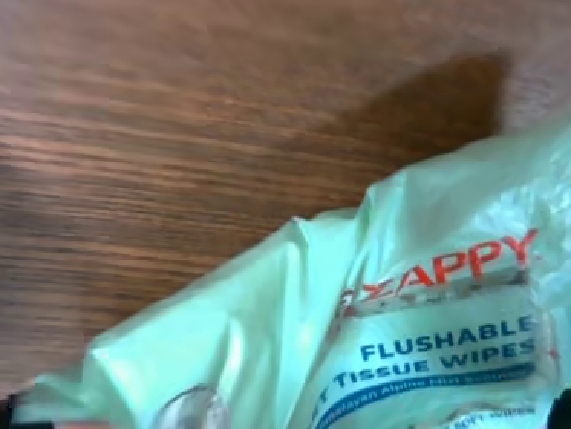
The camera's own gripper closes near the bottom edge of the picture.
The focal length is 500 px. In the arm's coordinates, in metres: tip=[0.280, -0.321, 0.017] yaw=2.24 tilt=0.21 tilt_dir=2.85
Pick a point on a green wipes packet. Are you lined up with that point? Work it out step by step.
Green wipes packet: at (374, 350)
Spot straight below the gripper: (300, 419)
Error right in the image ≈ 0.014 m
Error up in the image ≈ 0.014 m
Image right, in the arm's axes = (cos(yaw), sin(yaw)) = (cos(2.24), sin(2.24)) = (-0.620, 0.784)
Image up, in the arm's axes = (-sin(yaw), cos(yaw)) = (-0.784, -0.620)
Move = error right * image right + error up * image up = 0.014 * (-0.620, 0.784) + 0.014 * (-0.784, -0.620) = (-0.020, 0.002) m
New position = tip + move = (0.280, -0.321) + (-0.020, 0.002) = (0.260, -0.319) m
Length of the move = sqrt((-0.020)^2 + 0.002^2) = 0.02010 m
Lined up (within 0.02 m)? 0.02010 >= 0.02, so no
